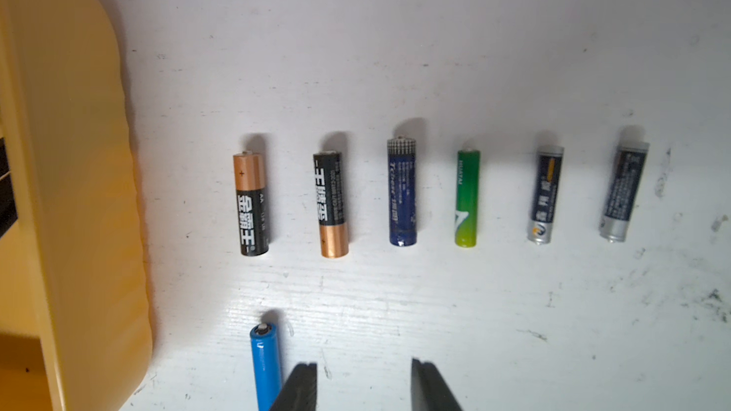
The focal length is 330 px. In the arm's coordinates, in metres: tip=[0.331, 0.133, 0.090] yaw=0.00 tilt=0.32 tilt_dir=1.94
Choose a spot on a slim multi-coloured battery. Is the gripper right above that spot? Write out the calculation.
Slim multi-coloured battery: at (631, 150)
Going straight down, the gripper lands at: (378, 269)
Offset right in the picture ≈ 0.108 m
Offset up in the picture ≈ 0.060 m
Picture right, in the arm's axes = (cos(yaw), sin(yaw)) = (cos(0.00), sin(0.00)) = (1.000, 0.000)
Picture up, in the arm's axes = (-sin(yaw), cos(yaw)) = (0.000, 1.000)
Move = offset right * picture right + offset up * picture up = 0.108 * (1.000, 0.000) + 0.060 * (0.000, 1.000) = (0.108, 0.060) m
Target = tip + move = (0.331, 0.133) + (0.108, 0.060) = (0.439, 0.193) m
Length of the move = sqrt(0.108^2 + 0.060^2) = 0.124 m
Lined up (within 0.02 m)? 0.124 >= 0.02, so no
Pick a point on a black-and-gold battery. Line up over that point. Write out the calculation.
Black-and-gold battery: at (327, 161)
Going straight down, the gripper lands at: (378, 269)
Offset right in the picture ≈ -0.023 m
Offset up in the picture ≈ 0.053 m
Picture right, in the arm's axes = (cos(yaw), sin(yaw)) = (cos(0.00), sin(0.00)) = (1.000, 0.000)
Picture up, in the arm's axes = (-sin(yaw), cos(yaw)) = (0.000, 1.000)
Move = offset right * picture right + offset up * picture up = -0.023 * (1.000, 0.000) + 0.053 * (0.000, 1.000) = (-0.023, 0.053) m
Target = tip + move = (0.331, 0.133) + (-0.023, 0.053) = (0.308, 0.186) m
Length of the move = sqrt((-0.023)^2 + 0.053^2) = 0.058 m
Lined up already (within 0.02 m)? 0.058 >= 0.02, so no
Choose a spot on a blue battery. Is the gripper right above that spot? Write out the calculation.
Blue battery: at (400, 146)
Going straight down, the gripper lands at: (378, 269)
Offset right in the picture ≈ 0.010 m
Offset up in the picture ≈ 0.060 m
Picture right, in the arm's axes = (cos(yaw), sin(yaw)) = (cos(0.00), sin(0.00)) = (1.000, 0.000)
Picture up, in the arm's axes = (-sin(yaw), cos(yaw)) = (0.000, 1.000)
Move = offset right * picture right + offset up * picture up = 0.010 * (1.000, 0.000) + 0.060 * (0.000, 1.000) = (0.010, 0.060) m
Target = tip + move = (0.331, 0.133) + (0.010, 0.060) = (0.341, 0.193) m
Length of the move = sqrt(0.010^2 + 0.060^2) = 0.061 m
Lined up (within 0.02 m)? 0.061 >= 0.02, so no
